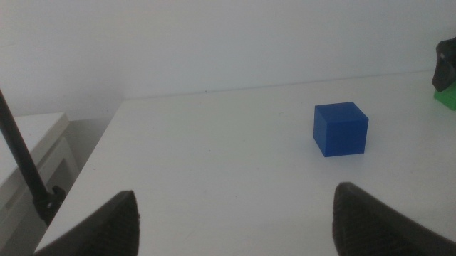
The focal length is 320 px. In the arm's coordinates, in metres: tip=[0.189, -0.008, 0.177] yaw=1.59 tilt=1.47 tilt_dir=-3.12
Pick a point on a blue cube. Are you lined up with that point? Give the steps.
Blue cube: at (340, 121)
Going straight down, the gripper lands: below the image
Offset right in the image ≈ 0.121 m
Offset up in the image ≈ 0.245 m
Image right, in the arm's axes = (cos(yaw), sin(yaw)) = (cos(1.59), sin(1.59)) = (-0.019, 1.000)
Image up, in the arm's axes = (-sin(yaw), cos(yaw)) = (-1.000, -0.019)
Move = offset right · image right + offset up · image up = 0.121 · (-0.019, 1.000) + 0.245 · (-1.000, -0.019) = (-0.247, 0.116) m
Target = tip + move = (0.189, -0.008) + (-0.247, 0.116) = (-0.058, 0.108) m
Distance to move = √((-0.247)² + 0.116²) = 0.273 m
Lined up (within 0.02 m)? 0.273 ≥ 0.02, so no
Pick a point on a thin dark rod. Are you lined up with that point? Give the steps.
Thin dark rod: at (8, 126)
Going straight down, the gripper lands: below the image
Offset right in the image ≈ -0.282 m
Offset up in the image ≈ 0.269 m
Image right, in the arm's axes = (cos(yaw), sin(yaw)) = (cos(1.59), sin(1.59)) = (-0.019, 1.000)
Image up, in the arm's axes = (-sin(yaw), cos(yaw)) = (-1.000, -0.019)
Move = offset right · image right + offset up · image up = -0.282 · (-0.019, 1.000) + 0.269 · (-1.000, -0.019) = (-0.264, -0.287) m
Target = tip + move = (0.189, -0.008) + (-0.264, -0.287) = (-0.075, -0.295) m
Distance to move = √((-0.264)² + (-0.287)²) = 0.390 m
Lined up (within 0.02 m)? 0.390 ≥ 0.02, so no
